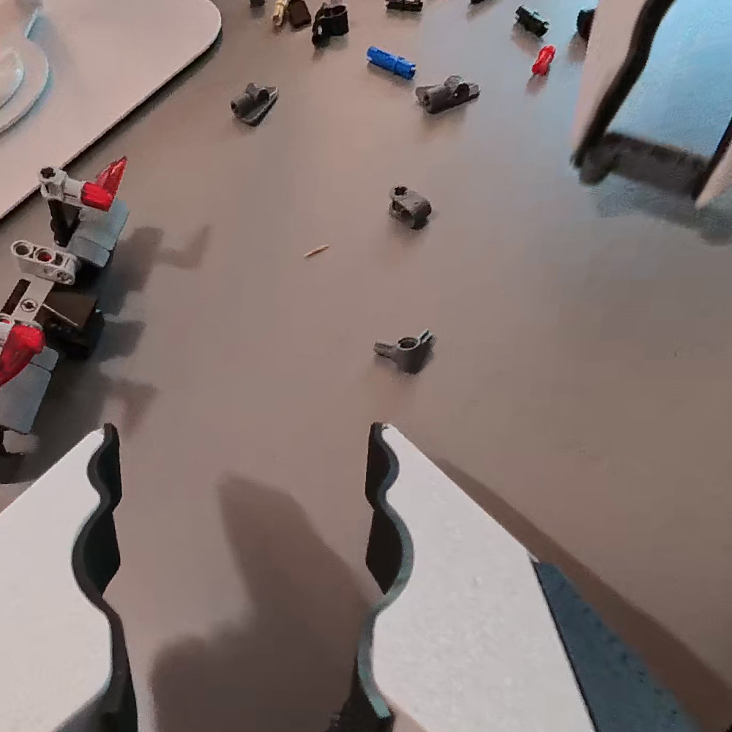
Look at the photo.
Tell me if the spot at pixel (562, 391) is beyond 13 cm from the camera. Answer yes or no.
yes
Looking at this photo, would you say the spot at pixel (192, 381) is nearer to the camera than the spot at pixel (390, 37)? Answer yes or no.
yes
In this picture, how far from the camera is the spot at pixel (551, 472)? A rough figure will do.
~18 cm
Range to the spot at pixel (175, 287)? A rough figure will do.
~22 cm
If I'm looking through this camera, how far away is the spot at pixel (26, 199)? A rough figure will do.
~26 cm
